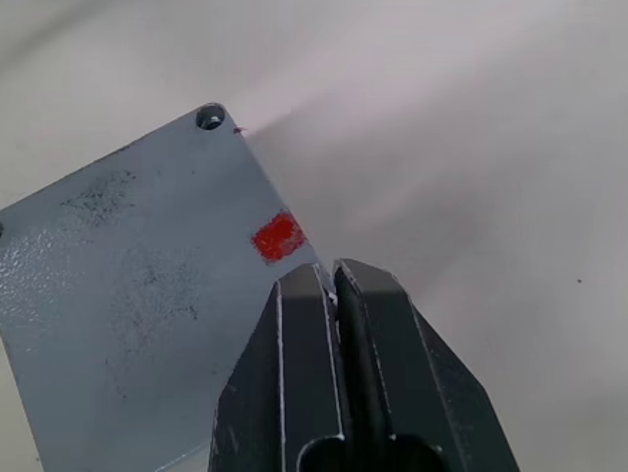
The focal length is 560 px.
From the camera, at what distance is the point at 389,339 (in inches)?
2.79

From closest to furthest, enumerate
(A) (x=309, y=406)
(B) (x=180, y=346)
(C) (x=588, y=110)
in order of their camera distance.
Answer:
(A) (x=309, y=406)
(B) (x=180, y=346)
(C) (x=588, y=110)

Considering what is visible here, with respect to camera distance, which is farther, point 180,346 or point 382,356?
point 180,346

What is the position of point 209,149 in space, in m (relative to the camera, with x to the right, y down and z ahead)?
(-0.025, -0.020, 0.132)

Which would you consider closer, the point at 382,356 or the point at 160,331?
the point at 382,356

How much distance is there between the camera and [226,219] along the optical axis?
124 millimetres

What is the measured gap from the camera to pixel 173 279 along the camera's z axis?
0.384ft

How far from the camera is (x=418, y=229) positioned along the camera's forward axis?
0.598 ft

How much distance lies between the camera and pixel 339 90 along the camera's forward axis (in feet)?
0.696

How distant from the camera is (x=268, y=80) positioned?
21.8 cm

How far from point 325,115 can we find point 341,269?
0.118 m

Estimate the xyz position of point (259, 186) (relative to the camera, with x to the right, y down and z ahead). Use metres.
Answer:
(-0.013, -0.011, 0.129)

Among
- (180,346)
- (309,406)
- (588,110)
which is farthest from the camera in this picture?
(588,110)

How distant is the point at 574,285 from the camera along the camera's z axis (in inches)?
6.63

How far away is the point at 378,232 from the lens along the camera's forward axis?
185mm

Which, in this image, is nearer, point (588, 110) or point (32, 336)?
point (32, 336)

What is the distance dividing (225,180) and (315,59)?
0.109m

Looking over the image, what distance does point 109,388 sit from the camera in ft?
0.358

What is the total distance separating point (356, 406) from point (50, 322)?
0.251 ft

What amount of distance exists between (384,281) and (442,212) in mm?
102

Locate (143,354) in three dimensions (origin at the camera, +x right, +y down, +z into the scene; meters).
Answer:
(-0.035, 0.024, 0.112)

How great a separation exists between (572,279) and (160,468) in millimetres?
129

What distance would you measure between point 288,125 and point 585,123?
104mm
